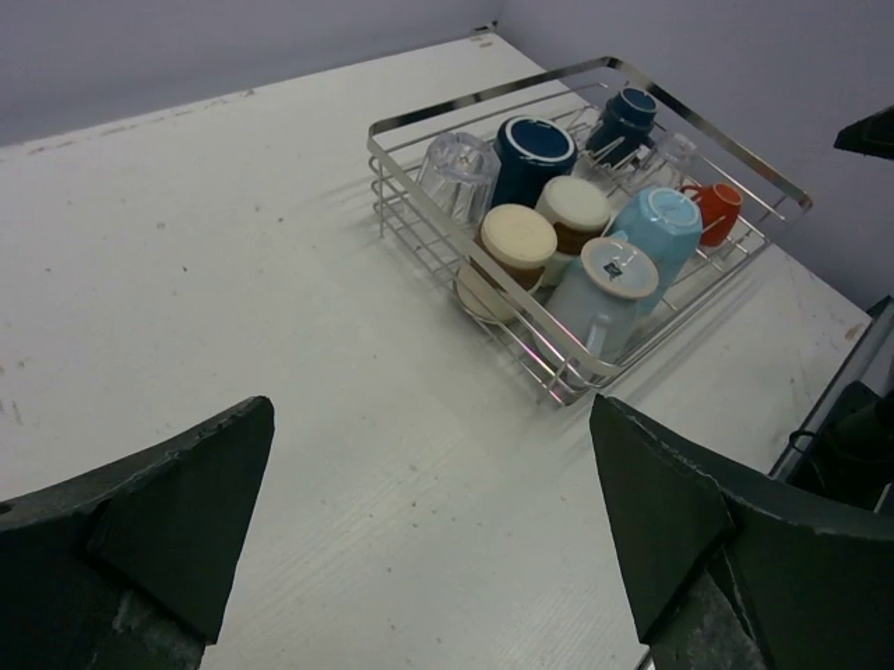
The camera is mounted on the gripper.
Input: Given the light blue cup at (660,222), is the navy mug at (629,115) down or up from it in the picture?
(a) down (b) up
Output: b
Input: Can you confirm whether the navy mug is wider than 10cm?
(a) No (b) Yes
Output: a
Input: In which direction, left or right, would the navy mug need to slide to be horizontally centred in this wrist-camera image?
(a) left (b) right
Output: a
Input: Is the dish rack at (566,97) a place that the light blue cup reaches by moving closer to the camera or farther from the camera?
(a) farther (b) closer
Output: a
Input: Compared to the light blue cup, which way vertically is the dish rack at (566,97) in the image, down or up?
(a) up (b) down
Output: a
